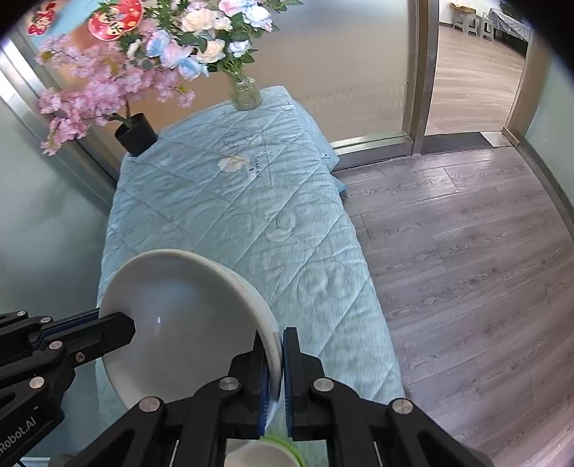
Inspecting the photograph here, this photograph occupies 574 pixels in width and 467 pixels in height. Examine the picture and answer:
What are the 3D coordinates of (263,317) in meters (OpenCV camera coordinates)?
(-0.009, 0.031, 0.092)

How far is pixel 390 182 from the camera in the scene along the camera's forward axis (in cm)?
111.0

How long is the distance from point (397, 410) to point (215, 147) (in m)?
0.706

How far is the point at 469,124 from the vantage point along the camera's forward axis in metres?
1.248

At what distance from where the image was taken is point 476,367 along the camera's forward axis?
640mm

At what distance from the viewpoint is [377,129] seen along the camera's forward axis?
1153 millimetres

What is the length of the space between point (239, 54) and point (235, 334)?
69.9 cm

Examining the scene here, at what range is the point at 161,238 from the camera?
21.00 inches

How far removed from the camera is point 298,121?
64.8 centimetres

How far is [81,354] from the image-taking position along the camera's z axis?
82mm

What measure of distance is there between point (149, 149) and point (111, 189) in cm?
31.2

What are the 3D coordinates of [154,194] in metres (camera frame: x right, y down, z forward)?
(-0.354, -0.112, 0.618)

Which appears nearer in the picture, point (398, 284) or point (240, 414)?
point (240, 414)

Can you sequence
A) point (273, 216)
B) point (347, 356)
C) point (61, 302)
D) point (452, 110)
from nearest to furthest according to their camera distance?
point (347, 356), point (273, 216), point (61, 302), point (452, 110)

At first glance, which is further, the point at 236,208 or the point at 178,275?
the point at 236,208

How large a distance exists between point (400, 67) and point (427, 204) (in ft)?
2.058

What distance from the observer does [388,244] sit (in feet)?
3.138

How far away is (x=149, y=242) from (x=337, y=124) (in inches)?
37.19

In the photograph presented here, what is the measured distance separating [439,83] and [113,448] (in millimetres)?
2356

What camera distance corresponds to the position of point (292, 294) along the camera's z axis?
16.29 inches

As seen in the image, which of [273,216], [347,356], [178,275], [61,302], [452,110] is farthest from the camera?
[452,110]

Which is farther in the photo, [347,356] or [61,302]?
[61,302]

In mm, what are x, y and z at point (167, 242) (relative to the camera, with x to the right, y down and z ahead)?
(-265, 14, 525)
